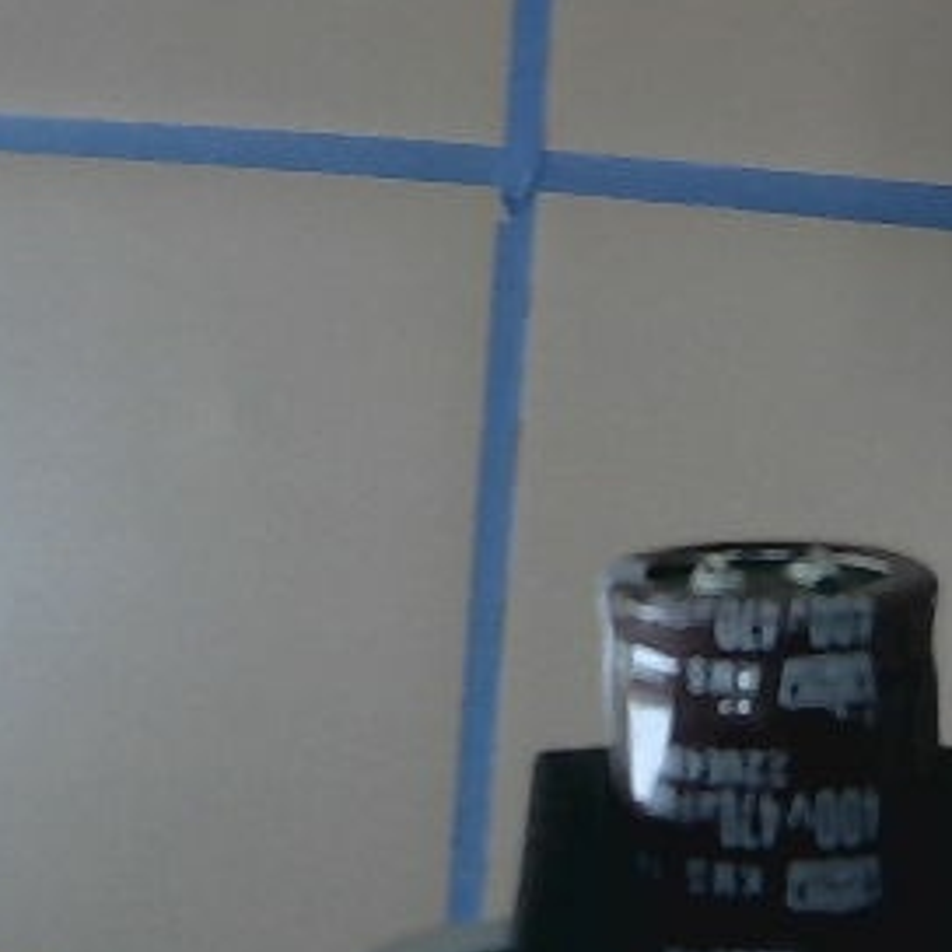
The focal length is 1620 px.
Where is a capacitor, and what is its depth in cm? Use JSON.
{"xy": [775, 750], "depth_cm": 12.6}
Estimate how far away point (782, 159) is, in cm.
35.9
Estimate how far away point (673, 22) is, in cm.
36.6
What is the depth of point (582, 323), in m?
0.377
